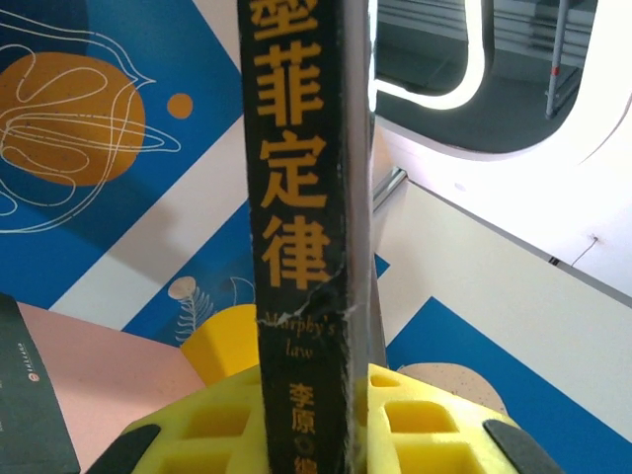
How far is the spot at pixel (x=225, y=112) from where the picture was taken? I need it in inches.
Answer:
22.5 in
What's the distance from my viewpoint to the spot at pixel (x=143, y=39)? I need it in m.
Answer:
0.454 m
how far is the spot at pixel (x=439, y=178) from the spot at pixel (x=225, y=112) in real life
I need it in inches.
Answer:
115.4 in
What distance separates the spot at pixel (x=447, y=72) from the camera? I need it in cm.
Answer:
270.6 cm
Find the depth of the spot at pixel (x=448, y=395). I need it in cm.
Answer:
7.2 cm
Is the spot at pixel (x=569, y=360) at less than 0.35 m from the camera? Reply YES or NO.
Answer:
NO
